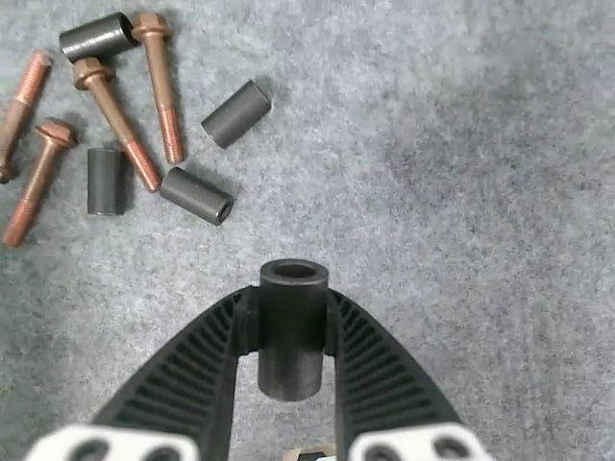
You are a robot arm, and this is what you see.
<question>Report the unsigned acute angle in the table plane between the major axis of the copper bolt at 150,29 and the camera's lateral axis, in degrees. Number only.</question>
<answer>86</answer>
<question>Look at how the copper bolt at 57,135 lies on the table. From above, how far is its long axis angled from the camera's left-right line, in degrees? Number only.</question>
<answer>68</answer>
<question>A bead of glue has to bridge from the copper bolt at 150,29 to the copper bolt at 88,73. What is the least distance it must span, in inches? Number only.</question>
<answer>0.3</answer>
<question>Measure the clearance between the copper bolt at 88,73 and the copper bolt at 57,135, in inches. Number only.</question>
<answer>0.7</answer>
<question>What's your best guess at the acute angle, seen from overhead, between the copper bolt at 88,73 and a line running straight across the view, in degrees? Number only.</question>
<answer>56</answer>
